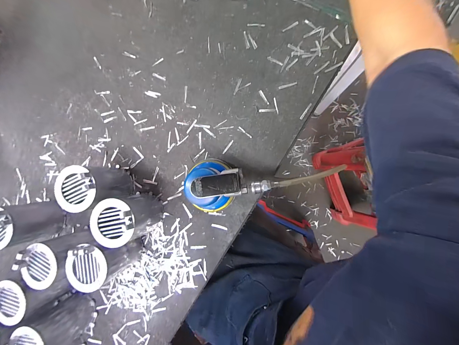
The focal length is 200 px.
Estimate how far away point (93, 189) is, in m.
0.381
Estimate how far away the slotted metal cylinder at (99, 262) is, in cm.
41.6
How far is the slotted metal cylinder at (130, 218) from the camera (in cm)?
41.2
